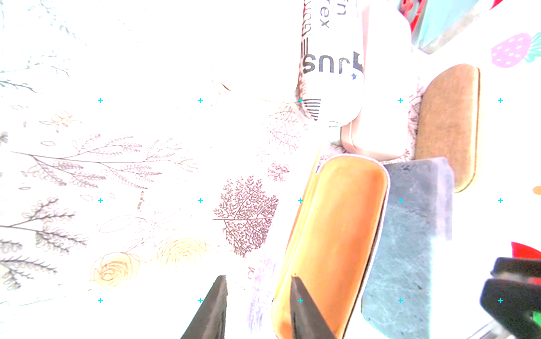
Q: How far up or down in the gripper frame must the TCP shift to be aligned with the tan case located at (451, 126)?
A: Up by 3.3 cm
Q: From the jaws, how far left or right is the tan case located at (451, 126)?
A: Right by 22.7 cm
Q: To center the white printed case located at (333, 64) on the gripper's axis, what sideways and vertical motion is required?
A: Right by 6.2 cm, up by 9.4 cm
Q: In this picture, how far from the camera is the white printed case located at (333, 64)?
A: 16.8 cm
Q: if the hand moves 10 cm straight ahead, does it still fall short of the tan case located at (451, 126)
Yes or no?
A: Yes
